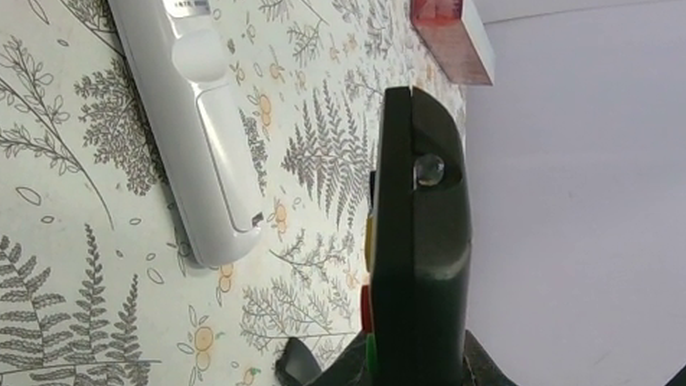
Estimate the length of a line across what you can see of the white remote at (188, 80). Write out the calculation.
True size ≈ 3.8 cm
Edges: (140, 96), (228, 67)
Size in the image = sqrt((228 - 140)^2 + (96 - 67)^2) = 93 px
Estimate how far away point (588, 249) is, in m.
0.833
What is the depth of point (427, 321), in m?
0.075
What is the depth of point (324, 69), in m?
0.378
